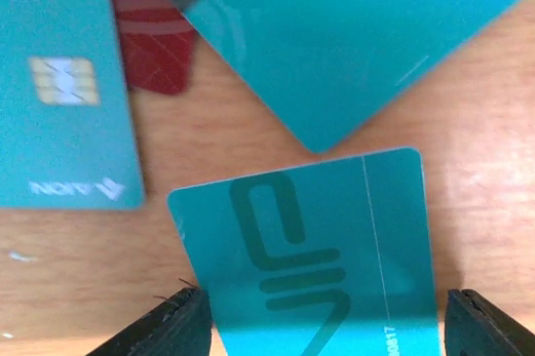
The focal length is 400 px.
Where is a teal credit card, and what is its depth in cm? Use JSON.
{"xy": [309, 254], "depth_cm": 8.8}
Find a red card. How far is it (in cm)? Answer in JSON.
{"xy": [156, 36], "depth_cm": 6.9}
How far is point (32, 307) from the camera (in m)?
0.094
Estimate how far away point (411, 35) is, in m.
0.069
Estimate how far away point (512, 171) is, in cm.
8.1
